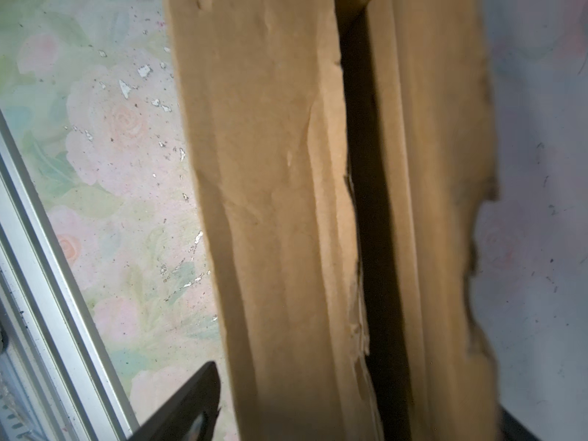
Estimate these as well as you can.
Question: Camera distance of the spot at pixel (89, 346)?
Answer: About 28.0 cm.

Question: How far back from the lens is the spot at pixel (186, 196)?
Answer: About 25.4 cm.

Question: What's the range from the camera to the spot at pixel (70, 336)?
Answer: About 28.2 cm.

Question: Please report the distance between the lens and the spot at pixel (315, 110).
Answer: About 7.3 cm.

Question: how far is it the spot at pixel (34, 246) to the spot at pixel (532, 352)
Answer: About 50.3 cm.

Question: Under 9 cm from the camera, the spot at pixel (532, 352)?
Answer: No.

